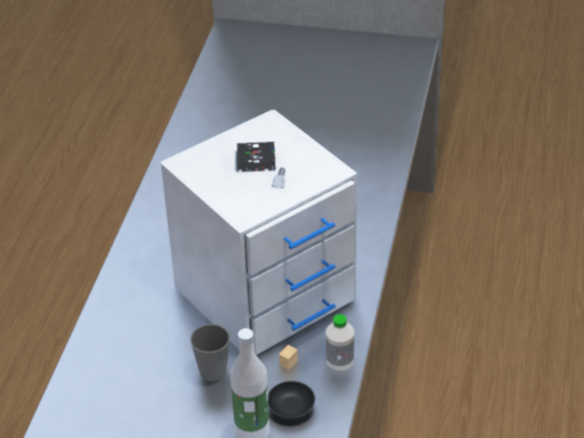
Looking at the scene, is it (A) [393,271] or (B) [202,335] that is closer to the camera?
(B) [202,335]

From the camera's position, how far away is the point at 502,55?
509.1cm

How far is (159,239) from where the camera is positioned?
11.230 ft

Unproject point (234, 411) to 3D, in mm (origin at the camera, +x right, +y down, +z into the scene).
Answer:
(-124, 410, 2874)

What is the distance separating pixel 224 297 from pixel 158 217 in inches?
19.79

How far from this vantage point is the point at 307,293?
309.3 centimetres

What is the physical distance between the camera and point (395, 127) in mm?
3756

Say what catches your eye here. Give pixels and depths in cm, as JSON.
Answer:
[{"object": "bottle", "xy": [339, 344], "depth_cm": 301.0}, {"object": "box", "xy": [255, 156], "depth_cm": 300.1}]

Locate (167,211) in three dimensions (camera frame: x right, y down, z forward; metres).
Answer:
(-0.289, -0.018, 3.125)

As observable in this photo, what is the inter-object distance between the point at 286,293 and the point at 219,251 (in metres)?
0.19

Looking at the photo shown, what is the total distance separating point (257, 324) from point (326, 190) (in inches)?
13.65

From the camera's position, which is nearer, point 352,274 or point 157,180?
point 352,274

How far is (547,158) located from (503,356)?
0.96 metres

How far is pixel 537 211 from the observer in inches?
173.32

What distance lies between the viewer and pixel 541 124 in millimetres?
4757

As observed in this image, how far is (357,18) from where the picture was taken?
410.3cm

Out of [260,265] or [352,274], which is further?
[352,274]

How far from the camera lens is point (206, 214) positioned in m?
2.95
